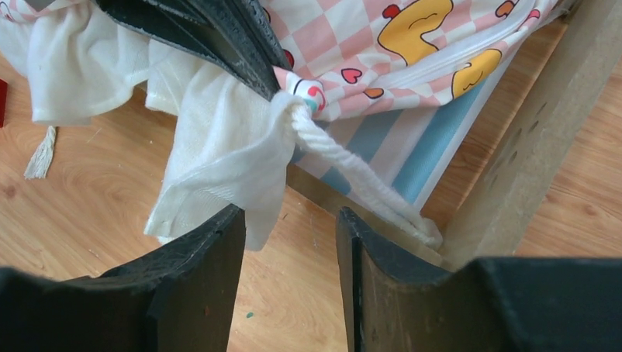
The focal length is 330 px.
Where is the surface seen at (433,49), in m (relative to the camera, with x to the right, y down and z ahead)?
(0.062, -0.064, 0.168)

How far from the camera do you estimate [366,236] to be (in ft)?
0.335

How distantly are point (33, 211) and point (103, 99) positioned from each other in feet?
0.600

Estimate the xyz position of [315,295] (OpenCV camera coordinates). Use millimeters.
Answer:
(3, 99, 278)

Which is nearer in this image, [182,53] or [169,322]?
[169,322]

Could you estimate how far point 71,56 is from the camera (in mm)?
229

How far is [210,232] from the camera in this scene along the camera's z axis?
10.7 cm

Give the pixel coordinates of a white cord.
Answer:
(350,173)

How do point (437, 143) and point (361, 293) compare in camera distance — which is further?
point (437, 143)

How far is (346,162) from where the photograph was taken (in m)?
0.117

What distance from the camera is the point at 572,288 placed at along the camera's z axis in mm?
33

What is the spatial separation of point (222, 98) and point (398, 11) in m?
0.086

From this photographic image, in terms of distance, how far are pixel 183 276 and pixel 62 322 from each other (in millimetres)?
33

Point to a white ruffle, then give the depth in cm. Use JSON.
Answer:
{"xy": [219, 141], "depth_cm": 13.9}

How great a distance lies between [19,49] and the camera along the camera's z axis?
0.272 metres

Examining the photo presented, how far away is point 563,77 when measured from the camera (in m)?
0.171

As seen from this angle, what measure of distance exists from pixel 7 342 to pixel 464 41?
195 millimetres

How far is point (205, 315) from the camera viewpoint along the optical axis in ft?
0.288

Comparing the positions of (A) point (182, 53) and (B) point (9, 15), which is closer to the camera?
(A) point (182, 53)
